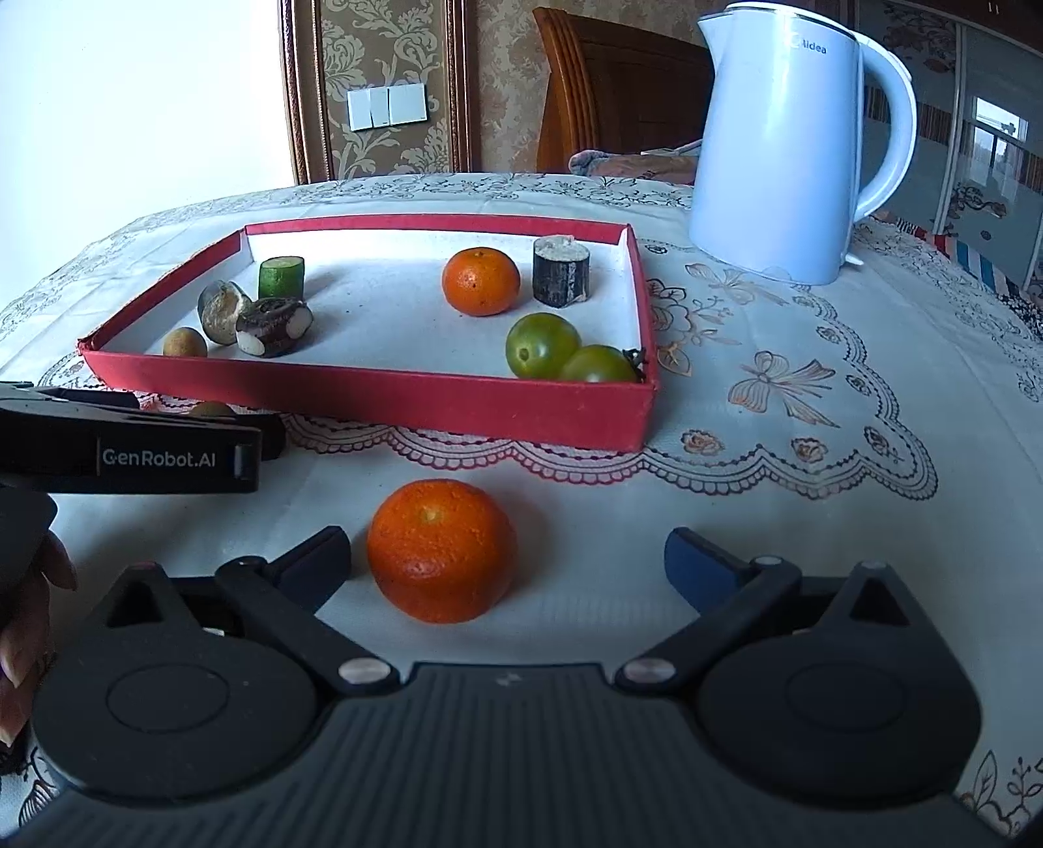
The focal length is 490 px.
**Question:** How wide is the loose orange from the gripper's point of view? Answer in mm.
**Answer:** About 42 millimeters.

**Question:** Of the white electric kettle and the red-walled tray, which lies nearer to the camera?
**Answer:** The red-walled tray.

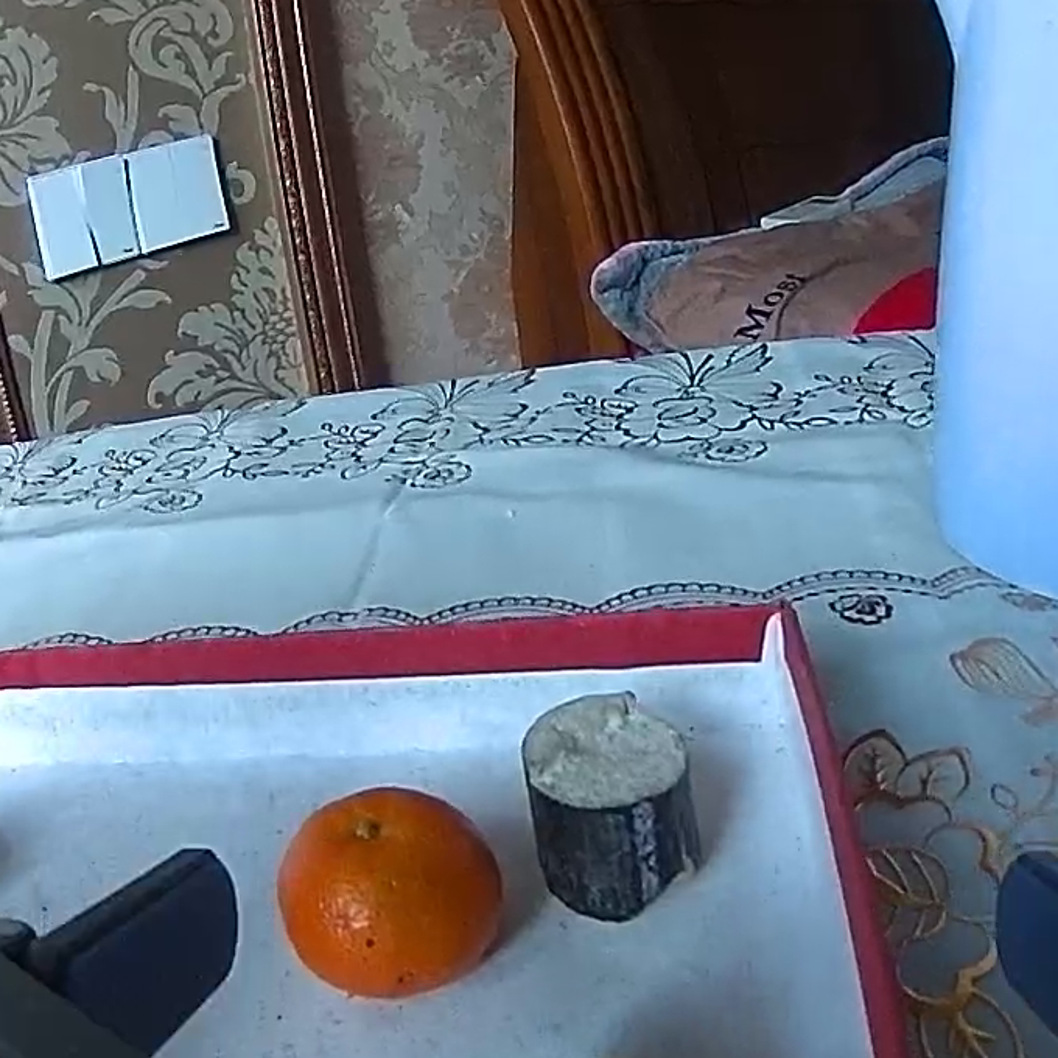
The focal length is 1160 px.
**Question:** How wide is the cane stub from the gripper's point of view? Answer in mm.
**Answer:** About 32 millimeters.

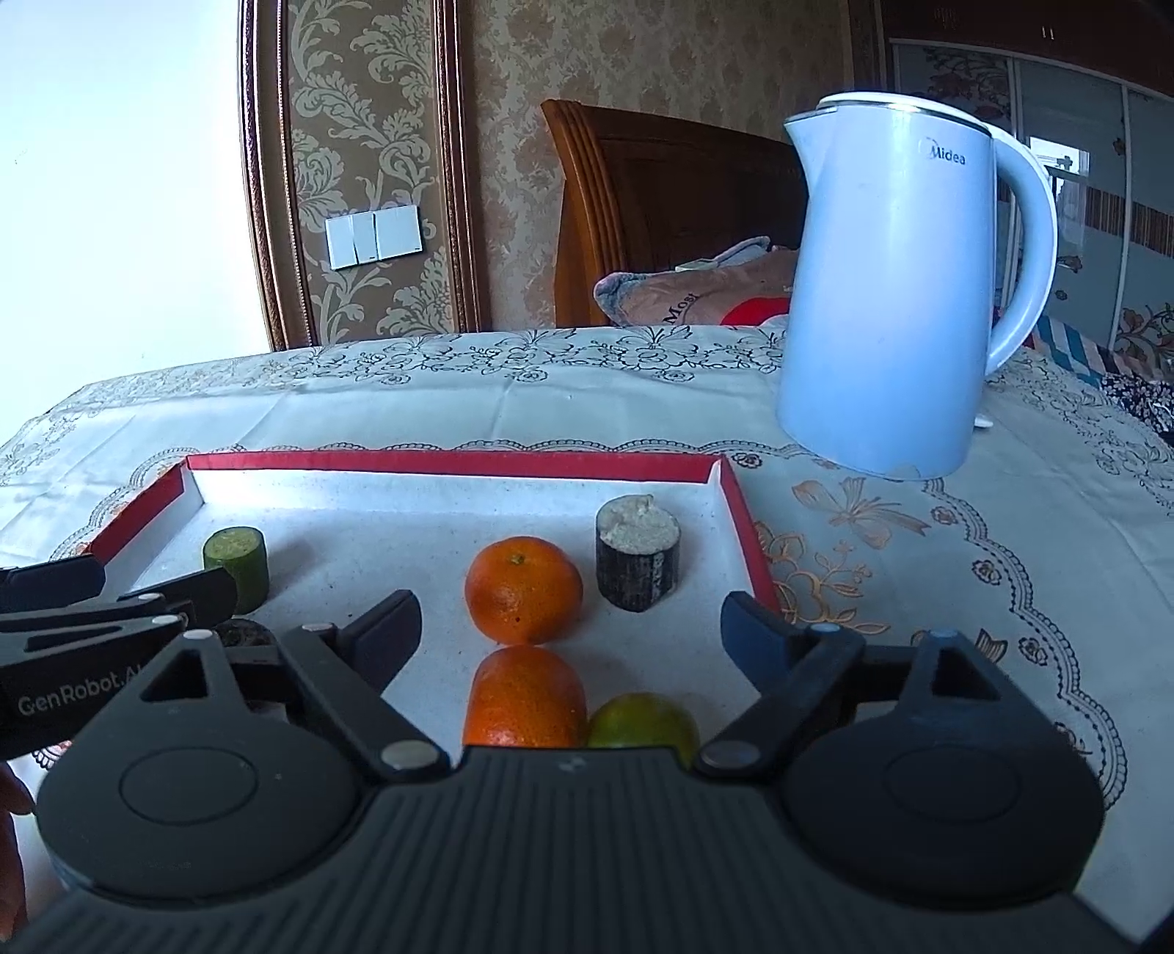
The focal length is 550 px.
**Question:** How wide is the dark cut chunk from the gripper's point of view? Answer in mm.
**Answer:** About 32 millimeters.

